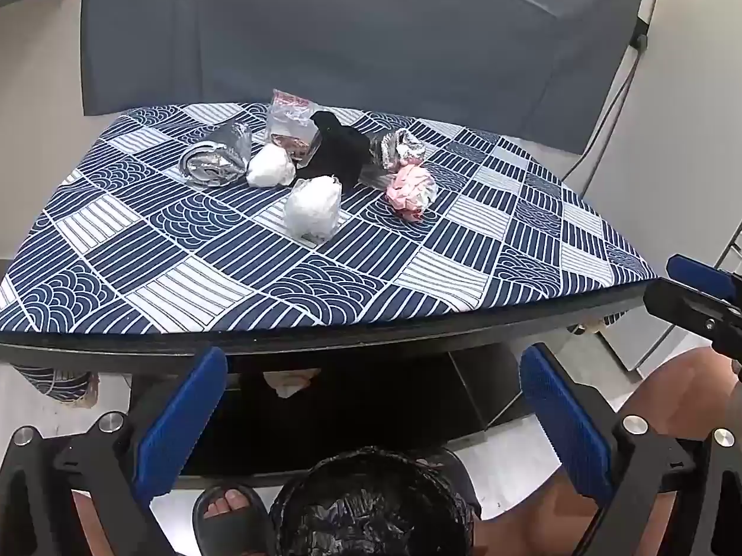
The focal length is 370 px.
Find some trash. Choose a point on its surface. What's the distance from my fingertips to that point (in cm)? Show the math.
Where the fingertips would meet: pixel (375, 341), depth ≈ 13.1 cm
Trash: pixel (270, 167), depth ≈ 37.0 cm
Forward = object depth - fingertip depth = 37.0 - 13.1 = 23.9 cm
Right of the fingertips ≈ -11.1 cm
Down from the fingertips ≈ -11.8 cm
Distance = √(forward² + right² + down²) = √(23.9² + (-11.1)² + (-11.8)²) = 28.9 cm
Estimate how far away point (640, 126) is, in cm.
73.9
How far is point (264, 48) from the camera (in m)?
0.520
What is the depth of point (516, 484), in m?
0.537
